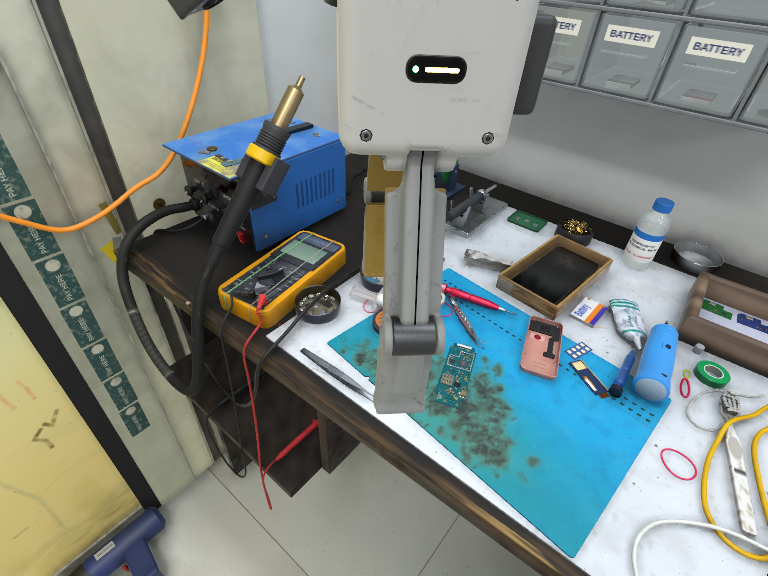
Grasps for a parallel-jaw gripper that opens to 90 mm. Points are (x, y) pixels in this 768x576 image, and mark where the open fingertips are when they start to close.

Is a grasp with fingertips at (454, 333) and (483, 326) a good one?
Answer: Yes

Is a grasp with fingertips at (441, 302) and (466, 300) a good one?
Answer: No

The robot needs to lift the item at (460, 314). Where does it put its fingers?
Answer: [[446, 325], [480, 320]]

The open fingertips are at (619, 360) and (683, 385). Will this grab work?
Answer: Yes

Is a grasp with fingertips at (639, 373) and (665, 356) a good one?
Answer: No

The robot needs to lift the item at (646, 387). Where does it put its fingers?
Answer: [[628, 355], [677, 375]]

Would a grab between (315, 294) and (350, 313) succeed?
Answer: Yes

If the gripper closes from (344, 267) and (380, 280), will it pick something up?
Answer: No

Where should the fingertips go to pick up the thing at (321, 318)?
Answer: [[305, 303], [343, 320]]

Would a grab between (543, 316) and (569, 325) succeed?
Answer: No

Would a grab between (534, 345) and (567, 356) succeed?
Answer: Yes

